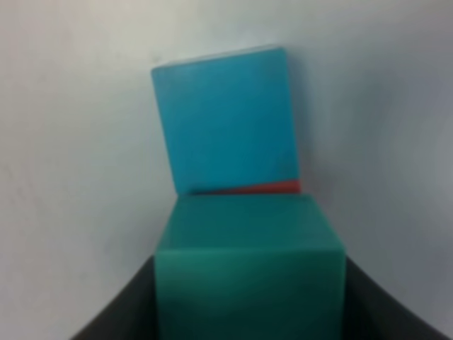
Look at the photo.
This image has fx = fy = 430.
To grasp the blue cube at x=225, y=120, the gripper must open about 0.043 meters.
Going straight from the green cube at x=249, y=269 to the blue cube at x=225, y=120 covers 0.052 meters.
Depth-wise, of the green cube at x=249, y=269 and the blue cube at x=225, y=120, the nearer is the green cube.
